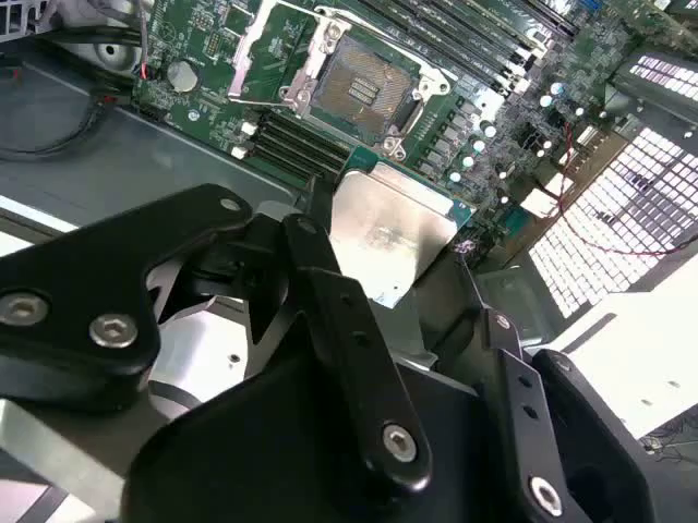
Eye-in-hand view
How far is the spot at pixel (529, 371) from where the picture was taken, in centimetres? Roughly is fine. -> Looks like 9 centimetres.
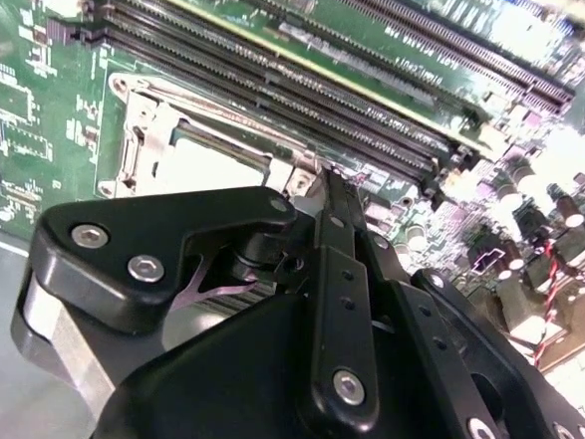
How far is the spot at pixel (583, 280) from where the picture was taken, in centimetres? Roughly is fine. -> Looks like 16 centimetres.
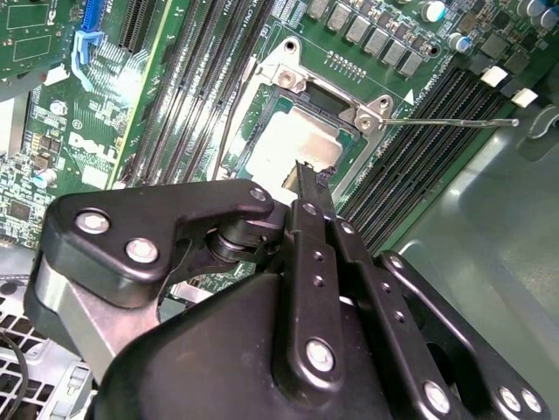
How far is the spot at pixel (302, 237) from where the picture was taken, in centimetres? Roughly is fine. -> Looks like 10 centimetres.
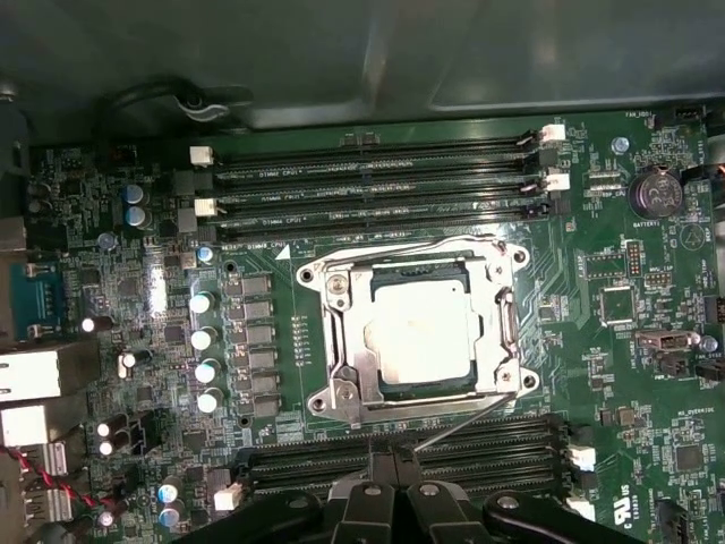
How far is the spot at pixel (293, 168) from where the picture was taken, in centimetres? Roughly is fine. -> Looks like 19 centimetres.
